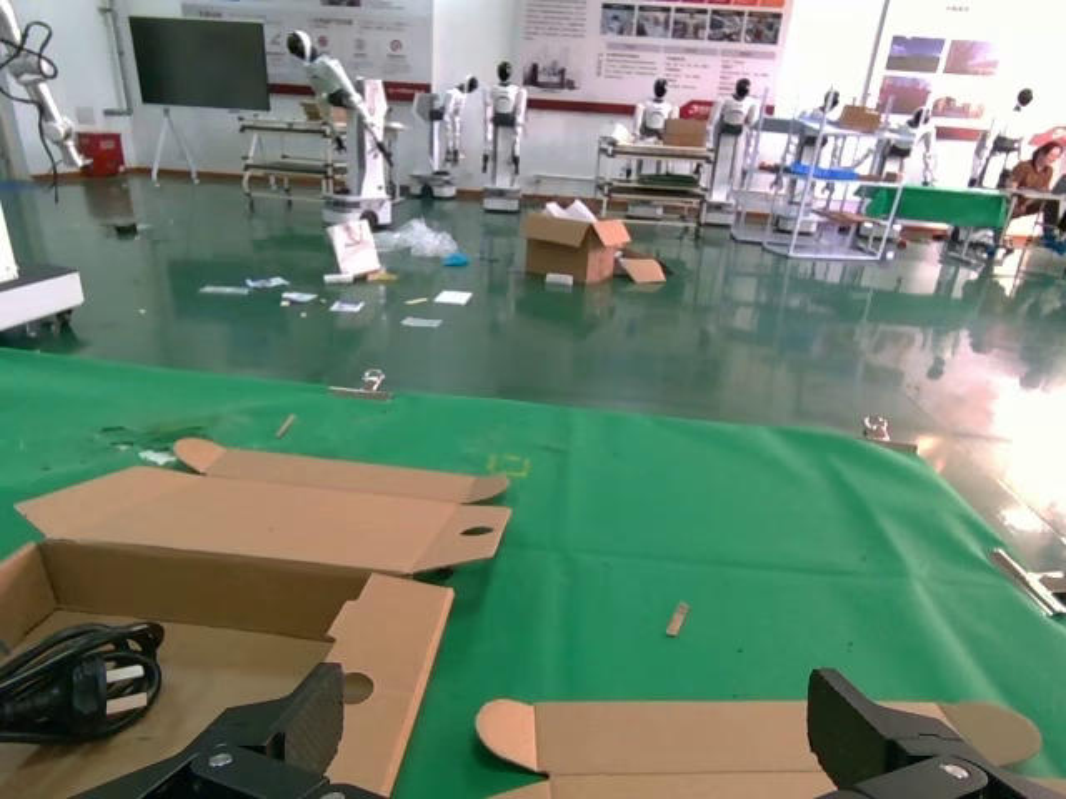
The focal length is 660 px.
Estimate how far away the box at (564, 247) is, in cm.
419.5
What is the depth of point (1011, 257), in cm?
530.7
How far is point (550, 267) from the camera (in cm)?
411.6
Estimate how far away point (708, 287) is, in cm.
417.9
